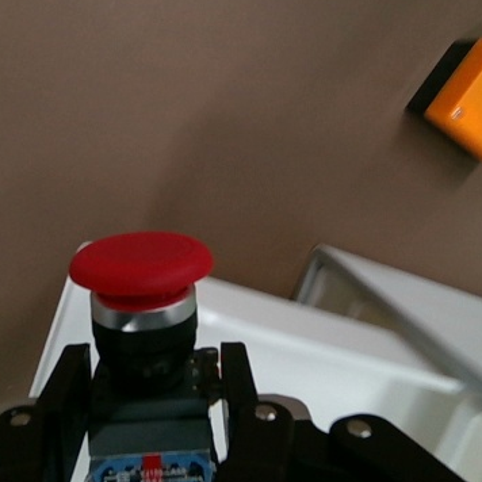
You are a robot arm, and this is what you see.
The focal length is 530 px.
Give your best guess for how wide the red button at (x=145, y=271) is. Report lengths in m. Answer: 0.037
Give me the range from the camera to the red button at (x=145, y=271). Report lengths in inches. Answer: 5.3
